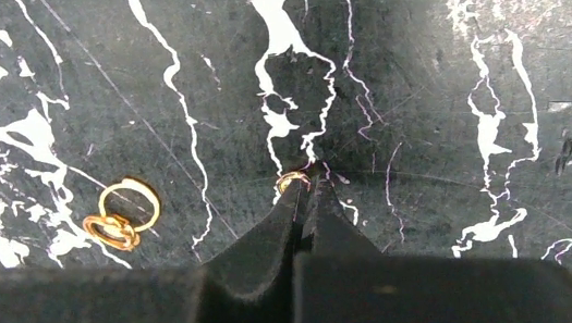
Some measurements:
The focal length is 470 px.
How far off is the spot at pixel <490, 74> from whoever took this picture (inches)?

5.1 in or so.

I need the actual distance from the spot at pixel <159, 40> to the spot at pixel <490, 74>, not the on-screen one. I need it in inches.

Around 3.8 in.

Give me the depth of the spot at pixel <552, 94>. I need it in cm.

Around 12.8 cm.

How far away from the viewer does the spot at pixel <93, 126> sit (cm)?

I'd estimate 16.6 cm.

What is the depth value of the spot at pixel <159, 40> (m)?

About 0.142 m.

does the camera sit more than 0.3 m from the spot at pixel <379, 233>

no

